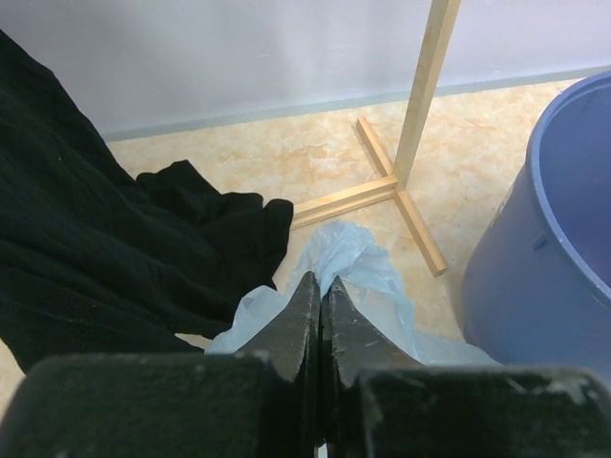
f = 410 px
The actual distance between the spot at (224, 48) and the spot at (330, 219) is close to 0.290 m.
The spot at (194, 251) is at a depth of 0.429 m.
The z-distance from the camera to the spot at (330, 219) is 0.576 m.
